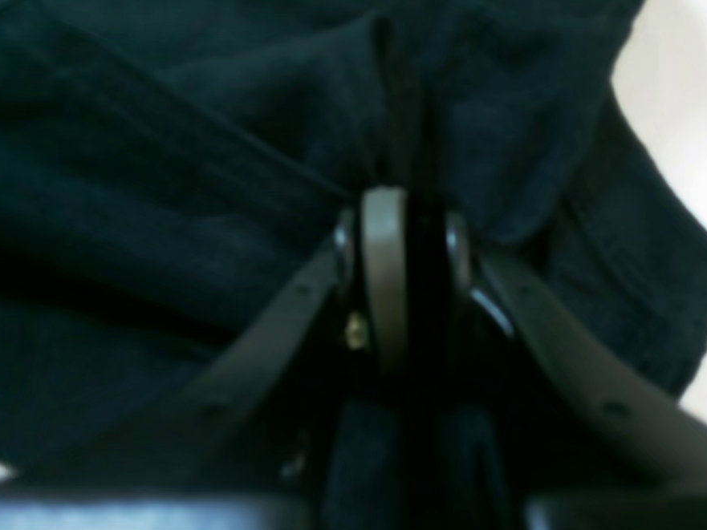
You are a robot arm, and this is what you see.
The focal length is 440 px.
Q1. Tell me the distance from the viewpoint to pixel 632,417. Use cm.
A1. 5.0 cm from the camera.

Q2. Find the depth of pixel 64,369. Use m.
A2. It's about 0.150 m away.

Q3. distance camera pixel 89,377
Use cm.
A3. Roughly 14.8 cm from the viewpoint.

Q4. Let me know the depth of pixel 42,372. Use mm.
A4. 150 mm.

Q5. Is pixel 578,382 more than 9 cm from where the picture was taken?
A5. no

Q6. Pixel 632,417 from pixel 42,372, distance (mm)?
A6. Estimated: 164 mm.

